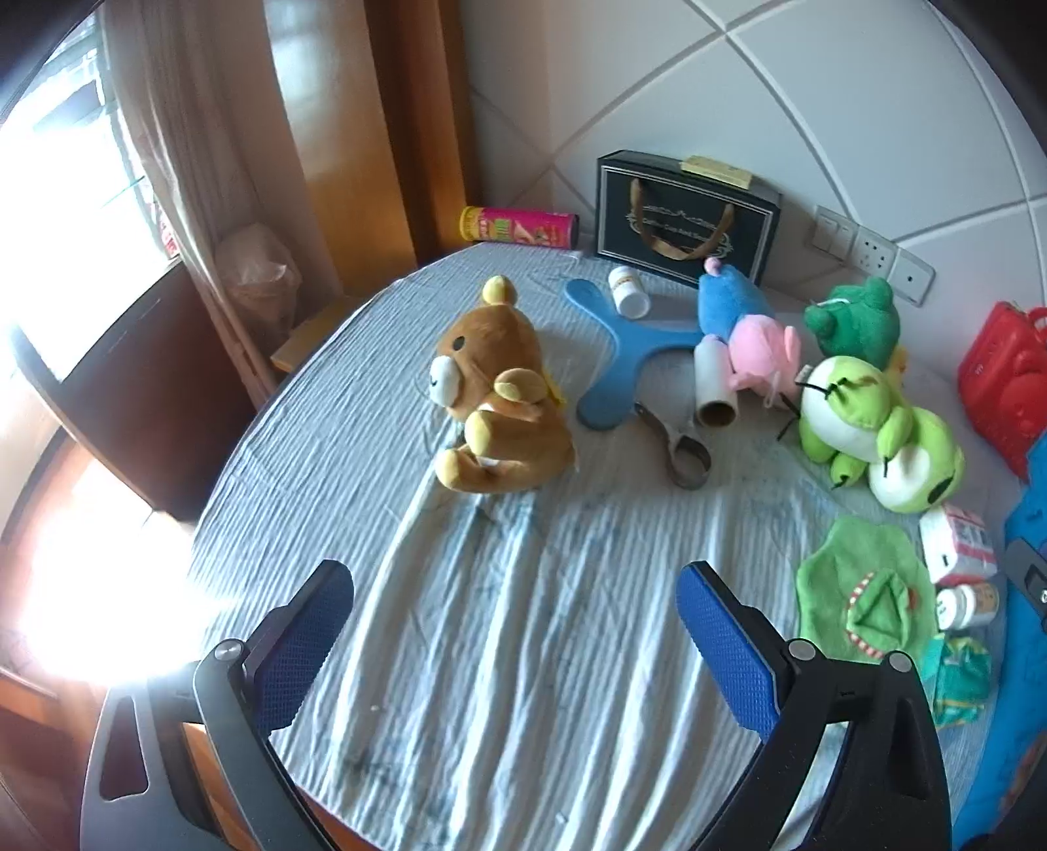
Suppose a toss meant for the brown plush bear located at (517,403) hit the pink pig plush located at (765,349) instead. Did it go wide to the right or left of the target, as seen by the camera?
right
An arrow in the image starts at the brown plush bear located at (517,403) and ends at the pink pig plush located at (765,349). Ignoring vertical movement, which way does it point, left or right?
right
